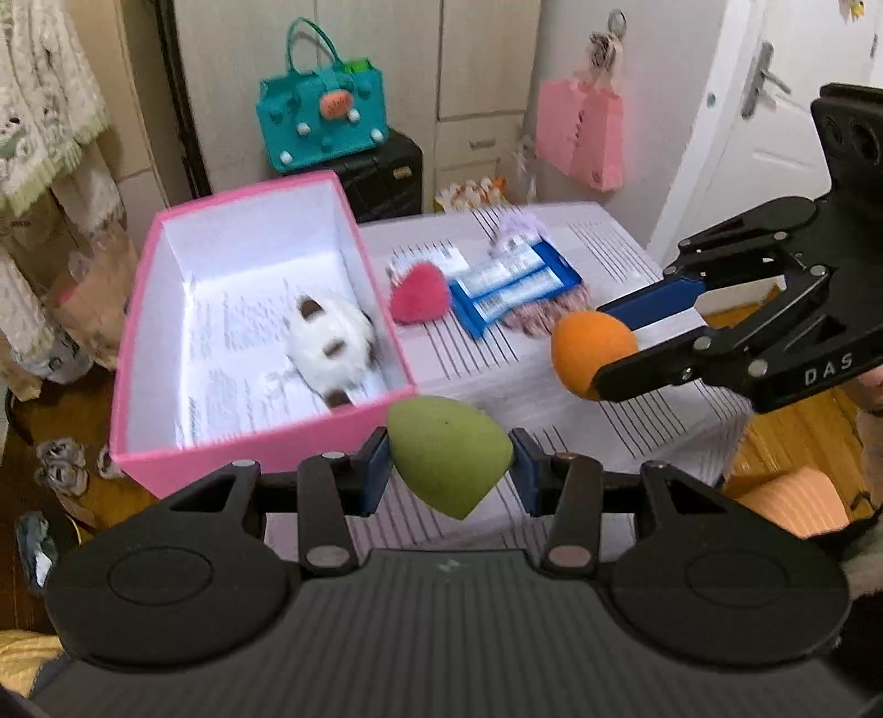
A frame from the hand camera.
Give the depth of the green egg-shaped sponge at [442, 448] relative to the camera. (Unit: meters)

It's roughly 0.130 m from the lens.

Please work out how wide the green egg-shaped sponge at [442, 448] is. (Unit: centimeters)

Somewhere near 4.5 cm.

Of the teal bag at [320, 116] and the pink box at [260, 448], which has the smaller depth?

The pink box, I think.

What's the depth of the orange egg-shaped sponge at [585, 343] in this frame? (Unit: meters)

0.173 m.

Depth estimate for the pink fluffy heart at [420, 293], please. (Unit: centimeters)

Somewhere near 38.8 cm.

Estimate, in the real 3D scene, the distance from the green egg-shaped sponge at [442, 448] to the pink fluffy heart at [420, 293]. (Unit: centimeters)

It's about 27.1 cm.

